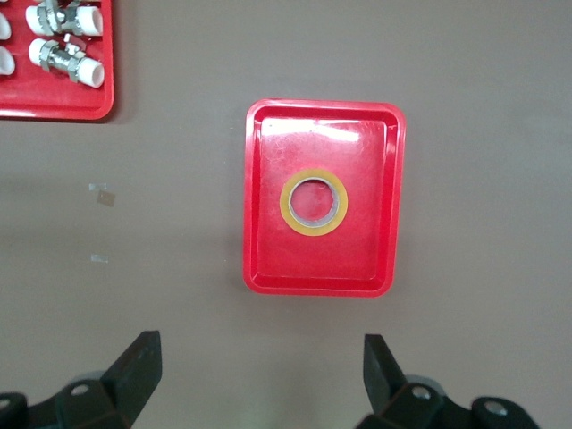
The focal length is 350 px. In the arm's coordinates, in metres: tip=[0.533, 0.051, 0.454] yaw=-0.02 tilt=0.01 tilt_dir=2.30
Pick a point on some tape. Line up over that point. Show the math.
Tape: pixel (313, 228)
Going straight down, the gripper lands at: (282, 222)
Error right in the picture ≈ 0.054 m
Error up in the picture ≈ -0.009 m
Picture right, in the arm's axes = (cos(yaw), sin(yaw)) = (cos(-0.02), sin(-0.02)) = (1.000, -0.020)
Picture up, in the arm's axes = (-sin(yaw), cos(yaw)) = (0.020, 1.000)
Move = error right * picture right + error up * picture up = 0.054 * (1.000, -0.020) + (-0.009) * (0.020, 1.000) = (0.054, -0.010) m
Goal = tip + move = (0.533, 0.051) + (0.054, -0.010) = (0.587, 0.041) m
Length of the move = sqrt(0.054^2 + (-0.010)^2) = 0.055 m
Lined up before the move (within 0.02 m)? 0.055 >= 0.02, so no
